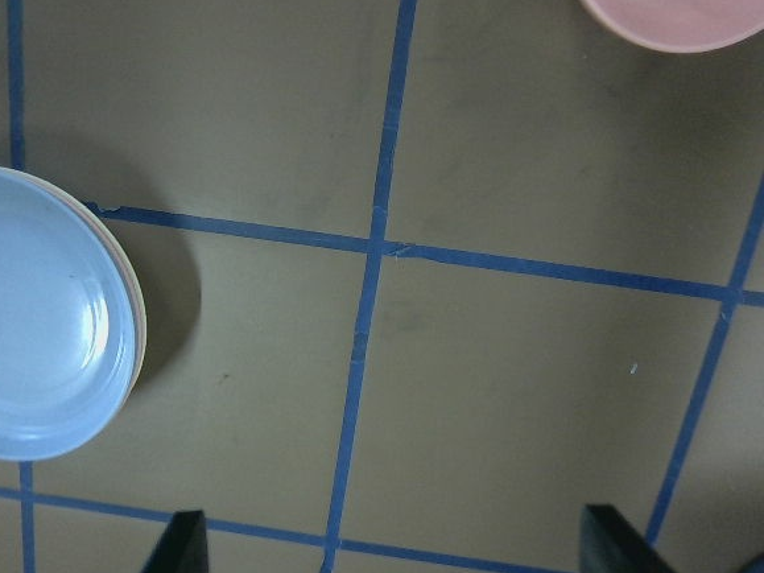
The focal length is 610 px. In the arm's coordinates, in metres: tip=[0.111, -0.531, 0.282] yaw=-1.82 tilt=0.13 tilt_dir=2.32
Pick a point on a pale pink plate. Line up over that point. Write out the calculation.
Pale pink plate: at (668, 17)
Spot straight below the gripper: (390, 307)
Error right in the image ≈ 0.156 m
Error up in the image ≈ 0.176 m
Image right, in the arm's axes = (cos(yaw), sin(yaw)) = (cos(-1.82), sin(-1.82)) = (-0.247, -0.969)
Image up, in the arm's axes = (-sin(yaw), cos(yaw)) = (0.969, -0.247)
Move = error right * image right + error up * image up = 0.156 * (-0.247, -0.969) + 0.176 * (0.969, -0.247) = (0.132, -0.195) m
New position = tip + move = (0.111, -0.531) + (0.132, -0.195) = (0.243, -0.726) m
Distance to move = sqrt(0.132^2 + (-0.195)^2) = 0.235 m
Lined up already (within 0.02 m)? 0.235 >= 0.02, so no
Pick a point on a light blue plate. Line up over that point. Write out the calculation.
Light blue plate: at (27, 314)
Spot straight below the gripper: (390, 307)
Error right in the image ≈ -0.261 m
Error up in the image ≈ -0.005 m
Image right, in the arm's axes = (cos(yaw), sin(yaw)) = (cos(-1.82), sin(-1.82)) = (-0.247, -0.969)
Image up, in the arm's axes = (-sin(yaw), cos(yaw)) = (0.969, -0.247)
Move = error right * image right + error up * image up = -0.261 * (-0.247, -0.969) + (-0.005) * (0.969, -0.247) = (0.060, 0.254) m
New position = tip + move = (0.111, -0.531) + (0.060, 0.254) = (0.171, -0.277) m
Distance to move = sqrt(0.060^2 + 0.254^2) = 0.261 m
Lined up already (within 0.02 m)? 0.261 >= 0.02, so no
